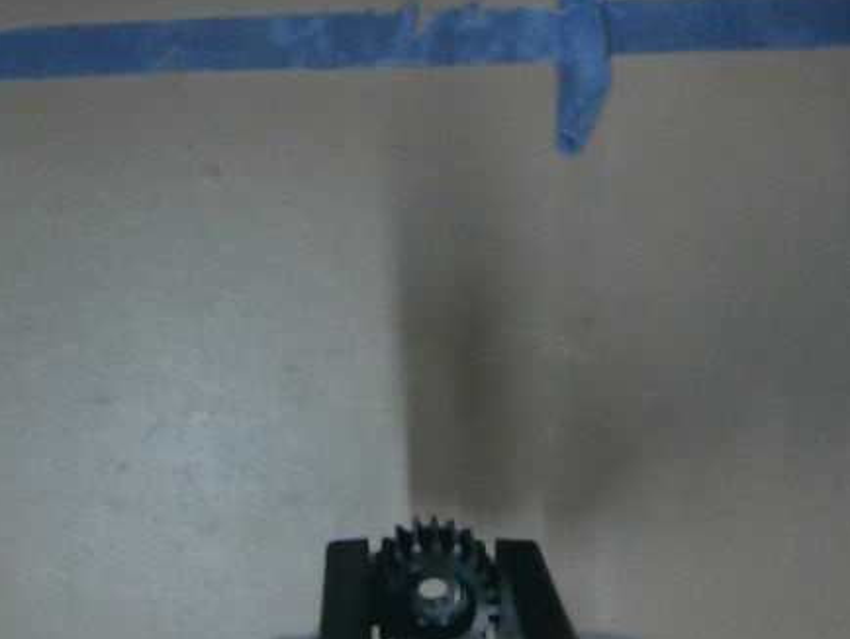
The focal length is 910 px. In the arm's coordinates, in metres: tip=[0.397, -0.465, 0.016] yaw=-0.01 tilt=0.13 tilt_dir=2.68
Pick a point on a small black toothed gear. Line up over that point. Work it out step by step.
Small black toothed gear: at (435, 592)
Going straight down, the gripper lands at: (431, 598)
Offset right in the image ≈ 0.002 m
Offset up in the image ≈ 0.005 m
Image right, in the arm's axes = (cos(yaw), sin(yaw)) = (cos(-0.01), sin(-0.01)) = (1.000, -0.010)
Image up, in the arm's axes = (-sin(yaw), cos(yaw)) = (0.010, 1.000)
Move = offset right × image right + offset up × image up = 0.002 × (1.000, -0.010) + 0.005 × (0.010, 1.000) = (0.002, 0.005) m
Target = tip + move = (0.397, -0.465) + (0.002, 0.005) = (0.399, -0.460) m
Length of the move = √(0.002² + 0.005²) = 0.005 m
Lined up before the move (within 0.02 m)? 0.005 < 0.02, so yes
